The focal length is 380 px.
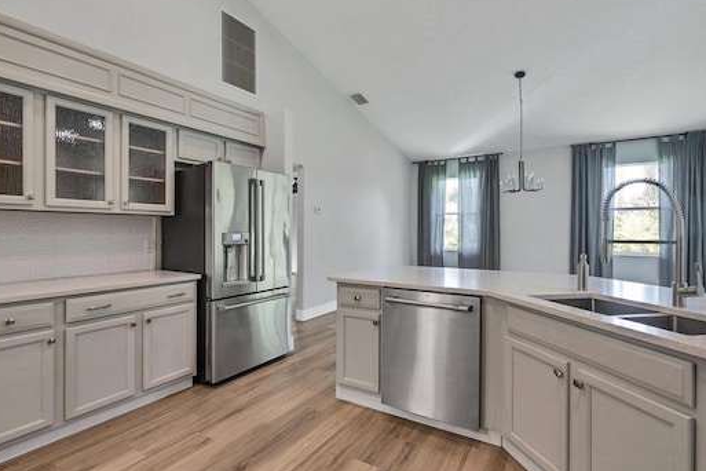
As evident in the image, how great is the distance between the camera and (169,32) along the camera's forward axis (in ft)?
10.9

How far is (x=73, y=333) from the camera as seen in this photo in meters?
2.19

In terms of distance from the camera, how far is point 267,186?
3405mm

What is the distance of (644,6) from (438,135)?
3.37 m

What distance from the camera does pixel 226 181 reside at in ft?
9.86

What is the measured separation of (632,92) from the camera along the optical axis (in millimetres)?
4799

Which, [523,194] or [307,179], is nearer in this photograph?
[307,179]

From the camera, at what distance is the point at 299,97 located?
4823mm

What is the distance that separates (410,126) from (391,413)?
487 cm

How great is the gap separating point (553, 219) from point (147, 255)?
6.48 metres

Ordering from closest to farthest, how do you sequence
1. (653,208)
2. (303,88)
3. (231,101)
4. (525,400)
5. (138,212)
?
1. (525,400)
2. (138,212)
3. (231,101)
4. (303,88)
5. (653,208)

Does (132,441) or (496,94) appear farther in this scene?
(496,94)

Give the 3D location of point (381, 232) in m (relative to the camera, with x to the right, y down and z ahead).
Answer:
(0.52, -0.07, 7.00)

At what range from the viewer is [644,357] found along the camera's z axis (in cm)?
132

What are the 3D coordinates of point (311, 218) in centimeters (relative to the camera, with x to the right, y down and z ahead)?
(-55, -23, 503)

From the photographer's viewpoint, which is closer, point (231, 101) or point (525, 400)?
point (525, 400)

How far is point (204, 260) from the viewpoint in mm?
2968

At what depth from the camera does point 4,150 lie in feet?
7.00

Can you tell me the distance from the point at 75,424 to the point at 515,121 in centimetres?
629

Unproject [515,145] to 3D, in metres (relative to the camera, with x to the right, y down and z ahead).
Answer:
(2.89, -1.62, 6.95)

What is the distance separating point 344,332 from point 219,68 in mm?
2933

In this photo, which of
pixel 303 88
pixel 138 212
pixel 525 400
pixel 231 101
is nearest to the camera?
pixel 525 400

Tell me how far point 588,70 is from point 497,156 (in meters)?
2.92
